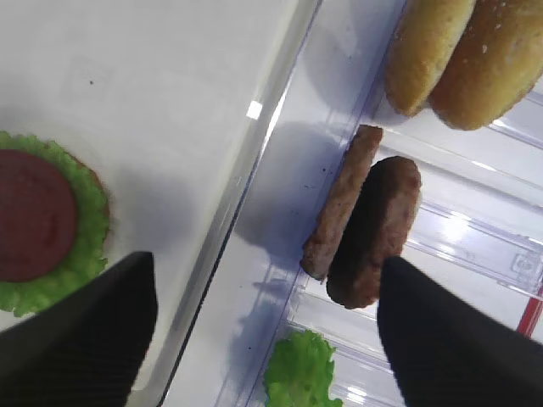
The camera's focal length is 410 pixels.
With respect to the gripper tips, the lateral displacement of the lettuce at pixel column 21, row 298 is 16 cm to the left.
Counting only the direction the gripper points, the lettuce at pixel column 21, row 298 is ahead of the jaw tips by 12 cm.
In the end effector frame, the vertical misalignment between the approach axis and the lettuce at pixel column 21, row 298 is 10 cm down.
